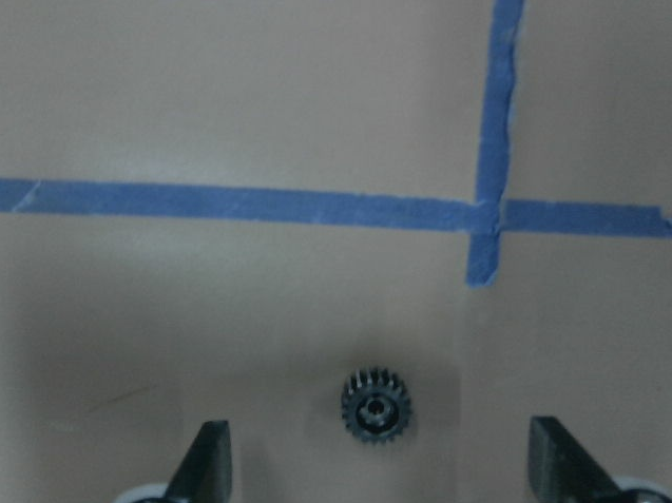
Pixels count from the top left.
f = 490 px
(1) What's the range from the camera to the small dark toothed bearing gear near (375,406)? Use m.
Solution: 0.155 m
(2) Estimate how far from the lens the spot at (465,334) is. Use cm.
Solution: 15.7 cm
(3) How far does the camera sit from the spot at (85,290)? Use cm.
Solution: 15.3 cm
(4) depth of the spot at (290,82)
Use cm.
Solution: 14.6 cm
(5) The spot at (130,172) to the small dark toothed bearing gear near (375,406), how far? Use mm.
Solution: 104 mm
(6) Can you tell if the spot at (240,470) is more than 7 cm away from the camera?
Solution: Yep
